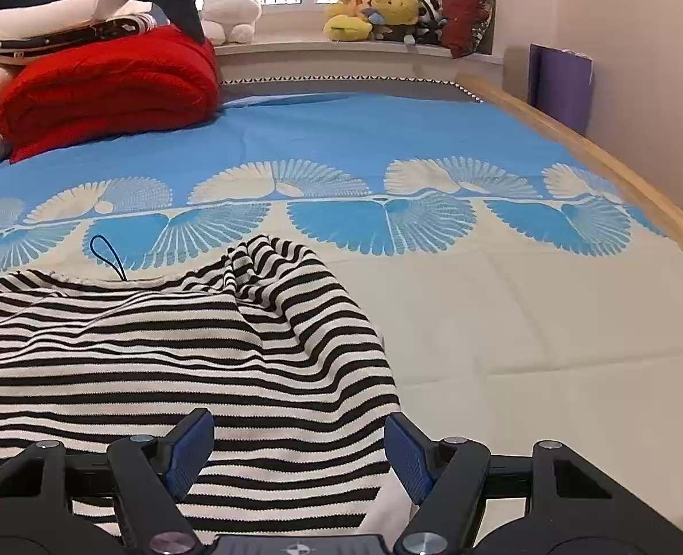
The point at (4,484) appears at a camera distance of 5.8cm.
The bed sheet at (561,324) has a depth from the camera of 40.4cm.
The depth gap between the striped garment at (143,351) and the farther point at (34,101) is 47.9cm.
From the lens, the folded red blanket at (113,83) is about 81.0cm away.
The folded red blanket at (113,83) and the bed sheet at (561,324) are 97.9cm apart.
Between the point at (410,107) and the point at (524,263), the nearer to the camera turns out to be the point at (524,263).
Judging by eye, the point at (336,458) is 25.1cm from the camera.
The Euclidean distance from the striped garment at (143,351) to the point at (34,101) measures 90.0cm.
